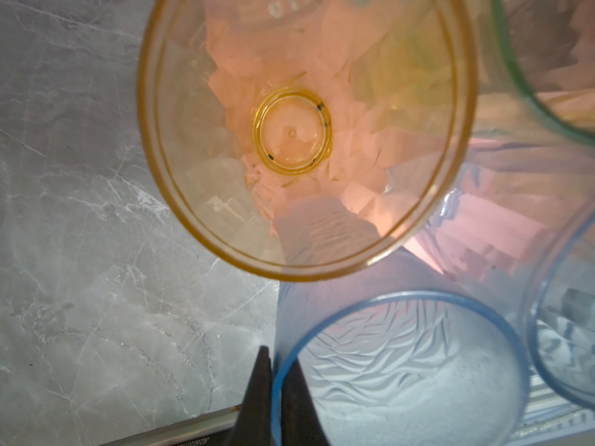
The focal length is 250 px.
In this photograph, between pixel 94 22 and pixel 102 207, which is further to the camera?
pixel 102 207

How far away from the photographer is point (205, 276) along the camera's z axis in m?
0.230

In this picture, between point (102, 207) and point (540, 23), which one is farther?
point (102, 207)

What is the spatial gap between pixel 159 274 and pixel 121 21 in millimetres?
193

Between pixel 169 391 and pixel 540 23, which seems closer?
pixel 540 23

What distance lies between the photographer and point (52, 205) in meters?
0.207

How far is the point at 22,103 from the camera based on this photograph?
0.184 meters

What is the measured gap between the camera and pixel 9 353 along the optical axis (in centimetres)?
25.1

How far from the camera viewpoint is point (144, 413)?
277 mm

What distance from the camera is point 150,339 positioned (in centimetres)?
24.9

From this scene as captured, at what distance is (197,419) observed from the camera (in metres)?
0.280

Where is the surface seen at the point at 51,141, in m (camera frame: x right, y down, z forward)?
(-0.206, -0.064, 0.192)

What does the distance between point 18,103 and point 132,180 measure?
10.3cm

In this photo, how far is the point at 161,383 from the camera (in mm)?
265

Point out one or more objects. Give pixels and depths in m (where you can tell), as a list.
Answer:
- pale blue tumbler [404,370]
- amber tumbler [305,135]: 0.196 m

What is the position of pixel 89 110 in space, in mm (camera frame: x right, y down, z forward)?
(-168, -85, 187)

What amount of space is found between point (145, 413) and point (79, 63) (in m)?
0.335

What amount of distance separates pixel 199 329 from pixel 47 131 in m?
0.210
